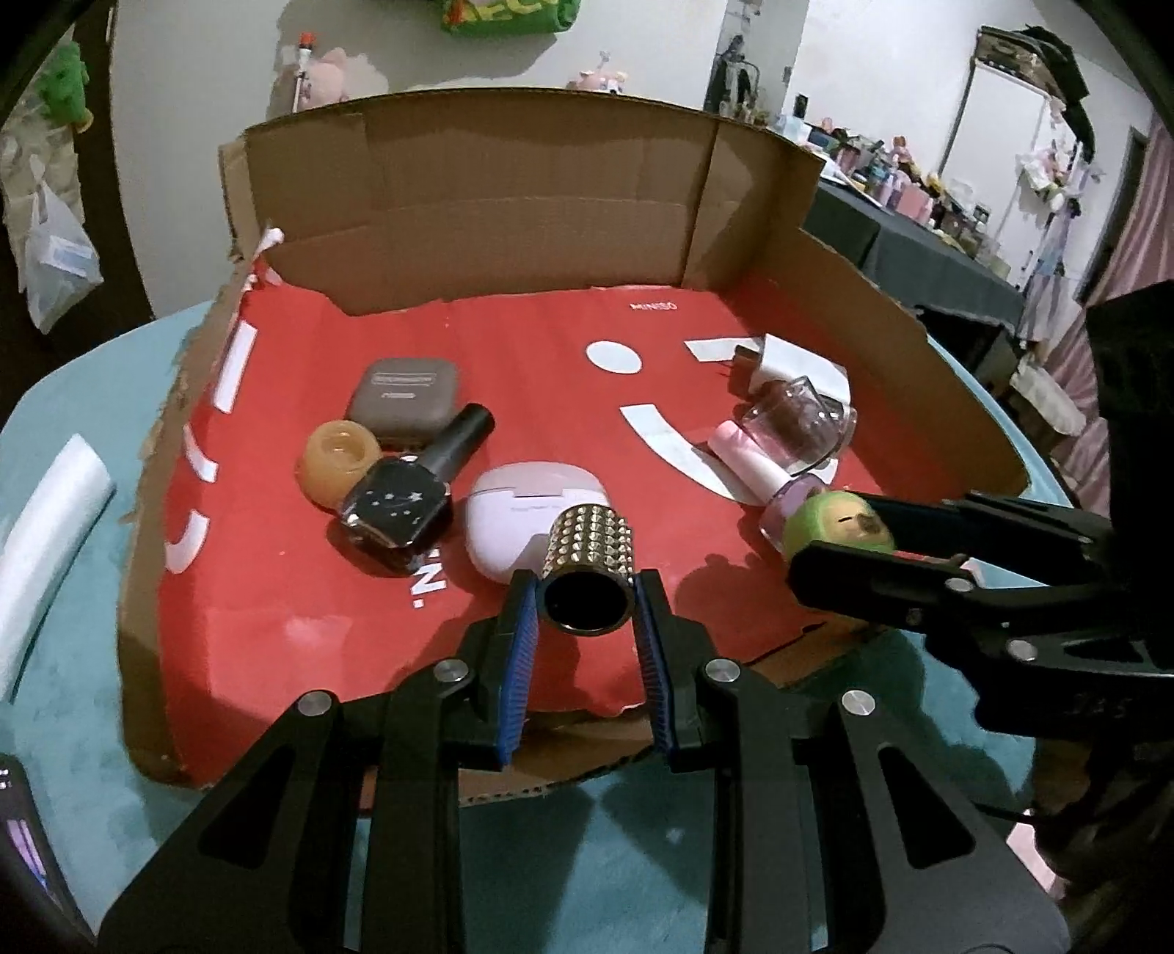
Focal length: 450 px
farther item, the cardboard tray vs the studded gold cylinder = cardboard tray
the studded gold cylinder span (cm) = 4
